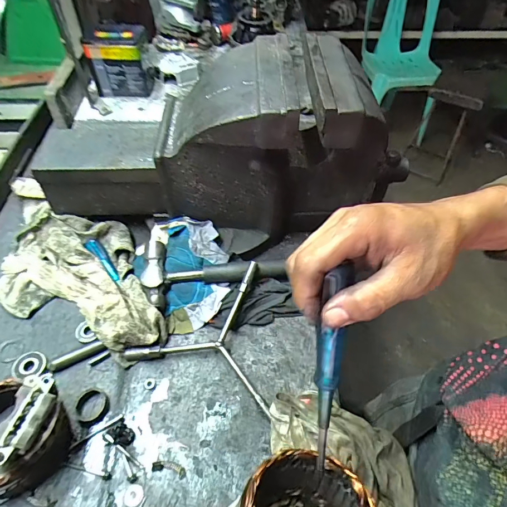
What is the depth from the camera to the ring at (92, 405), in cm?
44.7
